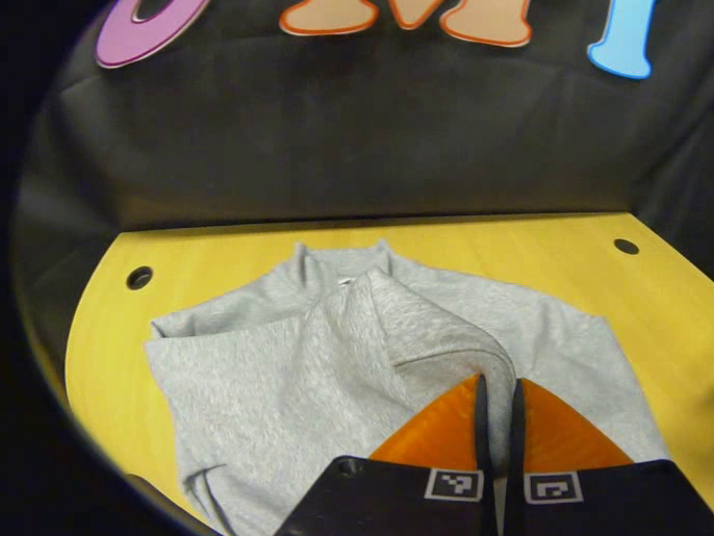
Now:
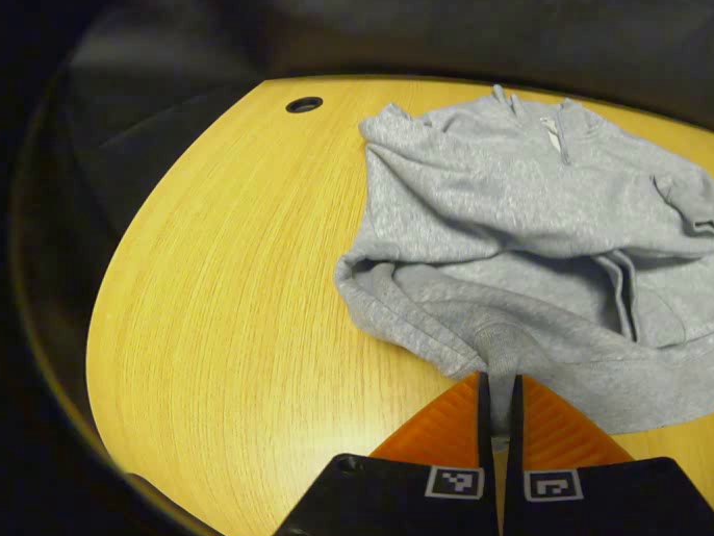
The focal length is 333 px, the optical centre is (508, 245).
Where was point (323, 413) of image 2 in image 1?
out of view
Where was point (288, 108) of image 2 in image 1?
[128, 282]
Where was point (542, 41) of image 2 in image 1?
[343, 166]
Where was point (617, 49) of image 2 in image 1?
[435, 154]
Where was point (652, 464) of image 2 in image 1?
on the gripper
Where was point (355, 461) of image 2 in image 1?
on the gripper
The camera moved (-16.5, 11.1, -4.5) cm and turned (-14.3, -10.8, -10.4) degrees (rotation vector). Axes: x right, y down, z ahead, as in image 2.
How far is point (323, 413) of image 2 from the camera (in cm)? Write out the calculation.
In image 1: out of view, so can't triangulate
Estimated depth ~ 14.9 cm
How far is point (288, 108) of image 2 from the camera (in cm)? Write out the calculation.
In image 1: (128, 282)
Lens distortion: too large to triangulate
Estimated depth ~ 35.3 cm
